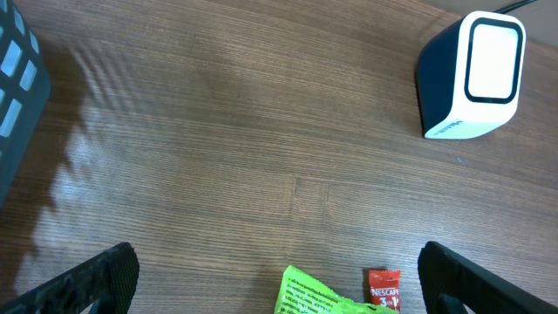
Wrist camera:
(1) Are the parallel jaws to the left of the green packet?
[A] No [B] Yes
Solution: [B]
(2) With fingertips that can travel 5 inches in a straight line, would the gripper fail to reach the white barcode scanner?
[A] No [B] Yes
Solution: [B]
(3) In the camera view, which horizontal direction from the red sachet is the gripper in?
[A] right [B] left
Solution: [B]
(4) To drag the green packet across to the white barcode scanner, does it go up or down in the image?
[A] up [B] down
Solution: [A]
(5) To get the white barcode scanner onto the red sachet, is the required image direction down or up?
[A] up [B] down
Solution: [B]
